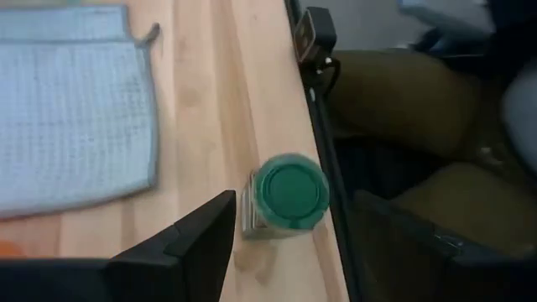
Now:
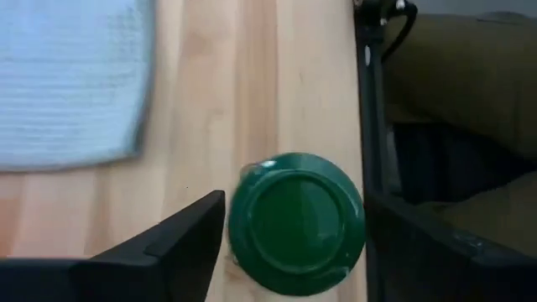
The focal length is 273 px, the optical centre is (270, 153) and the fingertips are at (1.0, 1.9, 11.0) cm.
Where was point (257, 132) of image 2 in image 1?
[242, 157]
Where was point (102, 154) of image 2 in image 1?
[128, 187]
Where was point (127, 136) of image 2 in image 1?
[147, 171]
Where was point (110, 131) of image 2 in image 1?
[130, 169]
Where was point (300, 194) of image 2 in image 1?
[291, 177]
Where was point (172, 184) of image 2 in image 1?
[183, 203]
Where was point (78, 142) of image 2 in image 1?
[105, 180]
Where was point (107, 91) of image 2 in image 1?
[123, 140]
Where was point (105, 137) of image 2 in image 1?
[127, 174]
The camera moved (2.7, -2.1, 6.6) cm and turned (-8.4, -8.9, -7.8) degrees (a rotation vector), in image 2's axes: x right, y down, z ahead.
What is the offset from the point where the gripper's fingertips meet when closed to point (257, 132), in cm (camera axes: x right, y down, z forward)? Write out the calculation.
In image 1: (242, 157)
Lens distortion: small
With the camera's turn undone = (242, 157) rotated by (8.4, 8.9, 7.8) degrees = (287, 116)
Parallax in x = 287 - 257 = 30 px
Pixels from centre = 287 - 270 = 17 px
Depth = (focal length * move right - pixels from centre * move ahead) / parallax = (273 * 2.7 - 17 * 6.6) / 30 = (737.1 - 112.2) / 30 = 624.9 / 30 = 20.8 cm
Right of the camera = (x - centre x) * depth / focal length = (257 - 270) * 20.8 / 273 = -1.0 cm
Down from the camera = (y - centre y) * depth / focal length = (132 - 153) * 20.8 / 273 = -1.6 cm
From the fingertips = (right, down, depth) - fingertips = (-1.0, -1.6, 20.8) - (1.0, 1.9, 11.0) = (-2.0, -3.5, 9.8) cm
If I closed now, would that point be between the fingertips? no
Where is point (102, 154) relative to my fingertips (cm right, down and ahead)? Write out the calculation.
In image 1: (128, 187)
Lens distortion: small
With the camera's turn undone = (128, 187) rotated by (8.4, 8.9, 7.8) degrees = (178, 130)
Parallax in x = 178 - 102 = 76 px
Pixels from centre = 178 - 270 = -92 px
Depth = (focal length * move right - pixels from centre * move ahead) / parallax = (273 * 2.7 - (-92) * 6.6) / 76 = (737.1 - (-607.2)) / 76 = 1344.3 / 76 = 17.7 cm
Right of the camera ≈ -11.1 cm
Down from the camera ≈ 0.1 cm
From the fingertips = (right, down, depth) - fingertips = (-11.1, 0.1, 17.7) - (1.0, 1.9, 11.0) = (-12.1, -1.8, 6.7) cm
If I closed now, would that point be between the fingertips? no
